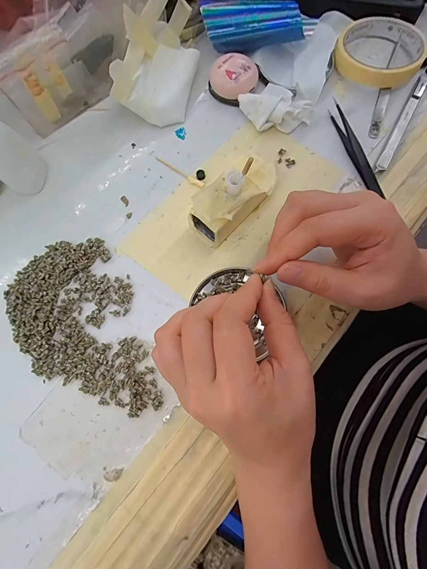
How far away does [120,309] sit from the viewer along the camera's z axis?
24.3cm

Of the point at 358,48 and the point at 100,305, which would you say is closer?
the point at 100,305

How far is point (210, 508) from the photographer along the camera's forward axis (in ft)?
0.662

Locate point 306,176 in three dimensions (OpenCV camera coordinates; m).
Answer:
(0.090, -0.105, 0.274)

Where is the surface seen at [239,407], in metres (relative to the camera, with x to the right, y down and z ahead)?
(0.013, 0.058, 0.134)

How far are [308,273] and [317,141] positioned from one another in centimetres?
18.4

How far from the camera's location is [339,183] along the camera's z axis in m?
0.273

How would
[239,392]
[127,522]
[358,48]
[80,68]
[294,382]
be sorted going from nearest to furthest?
[239,392] → [294,382] → [127,522] → [80,68] → [358,48]

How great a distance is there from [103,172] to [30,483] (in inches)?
10.77

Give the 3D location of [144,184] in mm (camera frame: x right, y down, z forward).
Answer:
(-68, -98, 278)

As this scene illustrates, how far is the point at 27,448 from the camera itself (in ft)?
0.719

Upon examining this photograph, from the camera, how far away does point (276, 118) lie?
0.277m

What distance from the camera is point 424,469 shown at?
19.9cm

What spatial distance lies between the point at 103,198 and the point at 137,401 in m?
0.188

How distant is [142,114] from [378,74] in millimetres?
239

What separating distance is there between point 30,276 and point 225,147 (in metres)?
0.221

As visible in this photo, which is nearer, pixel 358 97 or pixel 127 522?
pixel 127 522

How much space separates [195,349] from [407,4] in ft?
1.388

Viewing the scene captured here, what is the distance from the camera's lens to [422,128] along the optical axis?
10.98 inches

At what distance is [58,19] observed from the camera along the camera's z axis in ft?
0.775

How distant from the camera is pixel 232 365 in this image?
13.9 cm

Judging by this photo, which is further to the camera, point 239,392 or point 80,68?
point 80,68

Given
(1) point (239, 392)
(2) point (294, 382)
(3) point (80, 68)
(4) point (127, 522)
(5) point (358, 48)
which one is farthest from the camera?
(5) point (358, 48)
